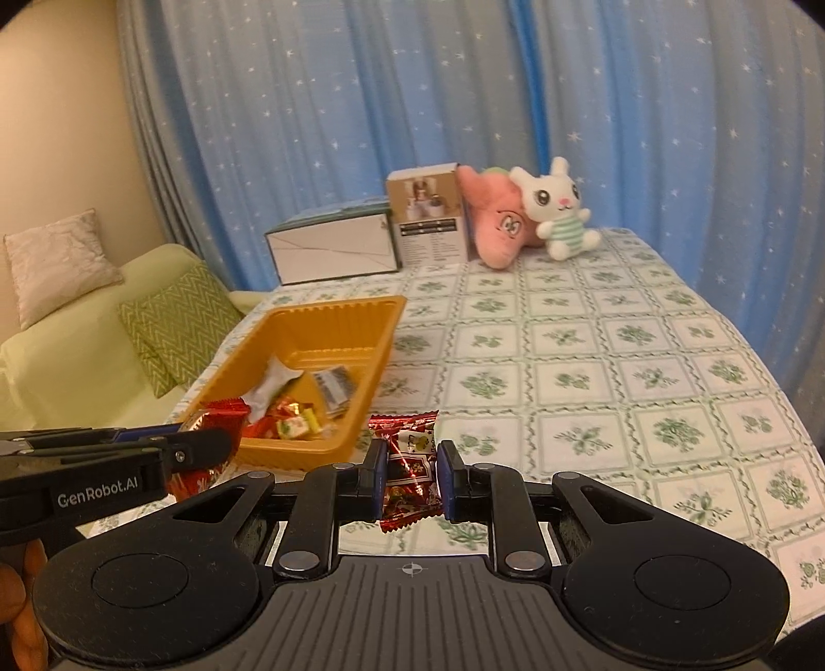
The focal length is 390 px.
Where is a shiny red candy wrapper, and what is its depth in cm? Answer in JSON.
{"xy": [411, 495], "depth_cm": 13.3}
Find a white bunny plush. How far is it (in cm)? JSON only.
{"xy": [551, 198], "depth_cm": 60.4}
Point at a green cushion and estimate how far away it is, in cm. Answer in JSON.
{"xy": [179, 327], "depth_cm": 116.9}
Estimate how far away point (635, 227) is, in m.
0.79
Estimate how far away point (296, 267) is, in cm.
77.8
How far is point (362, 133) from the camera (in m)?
0.94
